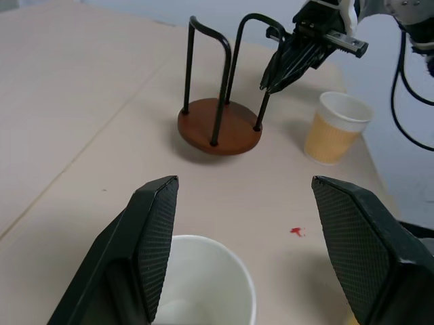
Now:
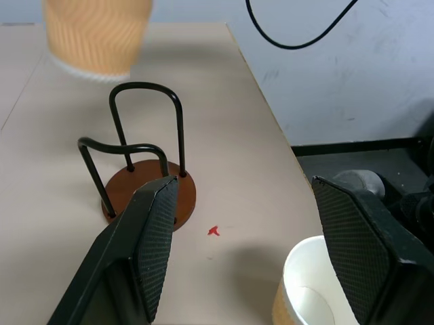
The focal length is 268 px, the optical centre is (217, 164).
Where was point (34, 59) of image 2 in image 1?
[170, 50]
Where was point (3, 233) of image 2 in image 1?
[119, 165]
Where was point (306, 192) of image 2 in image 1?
hidden
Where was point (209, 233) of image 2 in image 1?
[292, 231]
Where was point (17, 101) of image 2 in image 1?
[151, 75]
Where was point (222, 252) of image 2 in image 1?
[302, 252]
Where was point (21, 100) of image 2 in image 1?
[154, 75]
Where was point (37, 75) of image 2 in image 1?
[170, 61]
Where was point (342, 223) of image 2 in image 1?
on the gripper
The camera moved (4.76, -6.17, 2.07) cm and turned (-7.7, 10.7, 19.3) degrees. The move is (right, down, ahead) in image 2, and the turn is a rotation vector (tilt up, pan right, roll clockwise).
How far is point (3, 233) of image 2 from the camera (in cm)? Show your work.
Match in image 1: (119, 165)
Lens distortion: too large to triangulate
Depth by eye: about 26.8 cm
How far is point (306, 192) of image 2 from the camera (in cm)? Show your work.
Match in image 1: hidden, so can't triangulate
Depth by eye: about 32.6 cm
